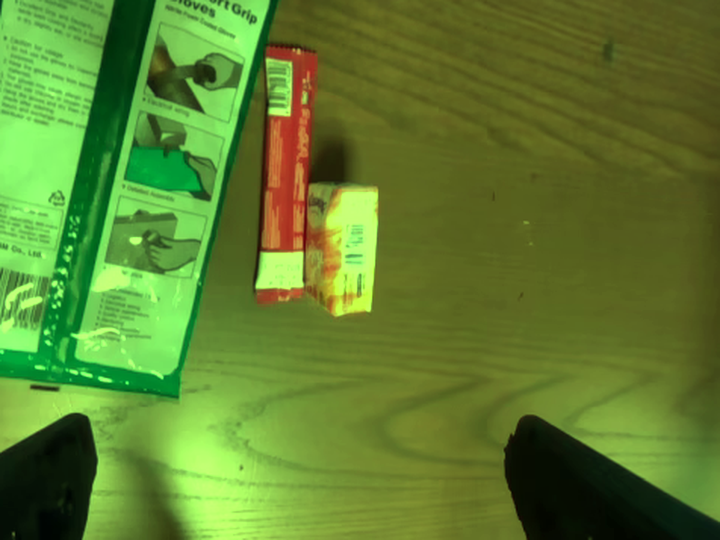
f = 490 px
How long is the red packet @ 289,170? 15.7 cm
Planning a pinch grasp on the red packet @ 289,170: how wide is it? 3.0 cm
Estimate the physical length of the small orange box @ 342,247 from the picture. 7.5 cm
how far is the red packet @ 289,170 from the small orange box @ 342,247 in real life 6.2 cm
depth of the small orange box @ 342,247 27.9 cm
